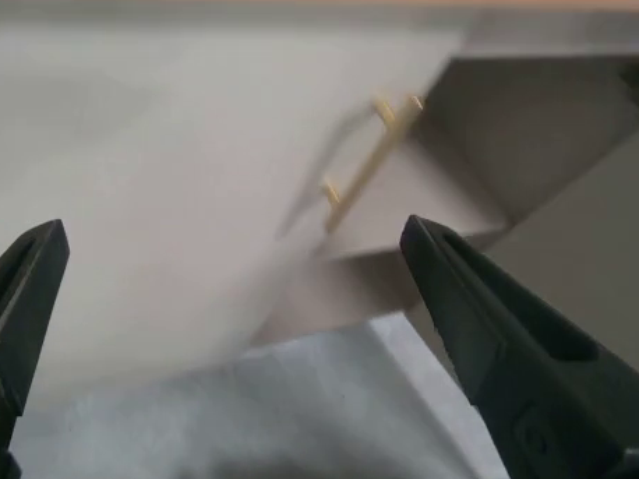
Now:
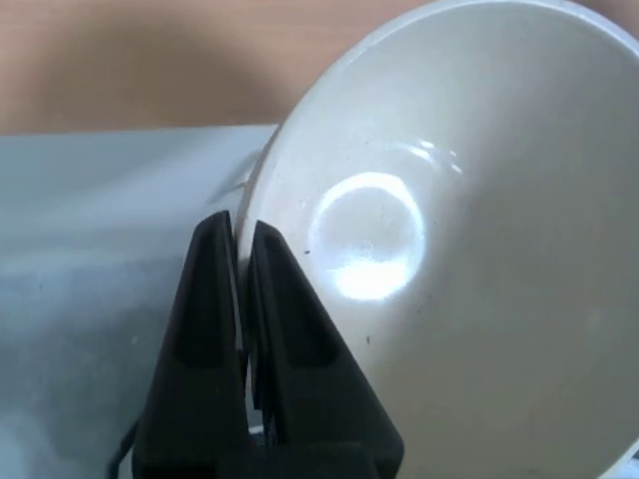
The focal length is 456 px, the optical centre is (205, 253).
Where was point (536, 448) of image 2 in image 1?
out of view
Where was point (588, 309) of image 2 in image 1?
out of view
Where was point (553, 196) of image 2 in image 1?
out of view
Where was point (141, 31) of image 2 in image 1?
out of view
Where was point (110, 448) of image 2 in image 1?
out of view
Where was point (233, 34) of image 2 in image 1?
out of view
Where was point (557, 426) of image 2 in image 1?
out of view
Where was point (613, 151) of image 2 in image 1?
out of view
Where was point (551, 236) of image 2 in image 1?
out of view
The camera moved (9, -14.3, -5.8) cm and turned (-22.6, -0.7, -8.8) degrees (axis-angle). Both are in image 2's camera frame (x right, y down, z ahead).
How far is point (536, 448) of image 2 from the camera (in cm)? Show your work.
In image 1: out of view, so can't triangulate
Depth ≈ 15.5 cm
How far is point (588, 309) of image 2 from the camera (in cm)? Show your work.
In image 1: out of view, so can't triangulate
Depth ≈ 16.5 cm
